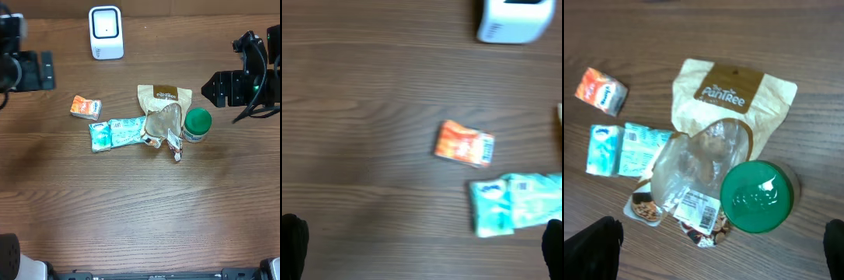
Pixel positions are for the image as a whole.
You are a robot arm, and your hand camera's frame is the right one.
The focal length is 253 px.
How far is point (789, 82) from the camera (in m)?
0.309
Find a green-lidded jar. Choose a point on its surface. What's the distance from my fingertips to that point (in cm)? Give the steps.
Where the fingertips would meet: pixel (727, 231), depth ~ 9.5 cm
Green-lidded jar: pixel (758, 197), depth ~ 22.5 cm
Ahead = object depth - fingertip depth = 22.5 - 9.5 = 13.0 cm
Right of the fingertips ~ 2.8 cm
Down from the fingertips ~ 1.7 cm
Straight-line distance = sqrt(ahead**2 + right**2 + down**2) = sqrt(13.0**2 + 2.8**2 + 1.7**2) = 13.4 cm
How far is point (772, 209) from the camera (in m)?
0.220
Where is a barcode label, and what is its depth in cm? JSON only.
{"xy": [695, 209], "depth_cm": 27.7}
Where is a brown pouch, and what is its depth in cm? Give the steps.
Pixel: (730, 98)
Edge pixels: (671, 213), (745, 67)
Apparent span = sqrt((745 - 671)**2 + (213 - 67)**2) = 164 px
True span ~ 19.5 cm
Depth = focal length * true span / apparent span = 253 * 19.5 / 164 = 30.1 cm
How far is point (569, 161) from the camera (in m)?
0.435
